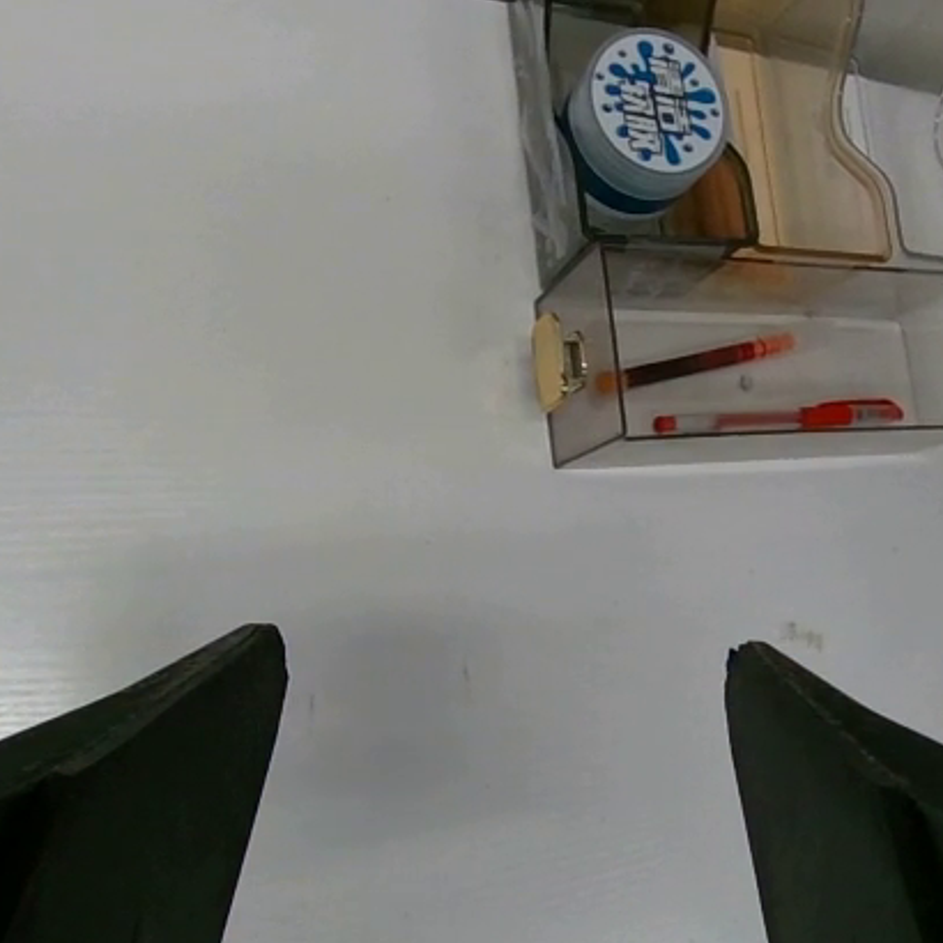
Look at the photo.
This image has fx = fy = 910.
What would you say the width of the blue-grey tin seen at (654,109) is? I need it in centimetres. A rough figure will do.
It's about 7 centimetres across.
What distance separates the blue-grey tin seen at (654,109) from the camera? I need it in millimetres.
Roughly 360 millimetres.
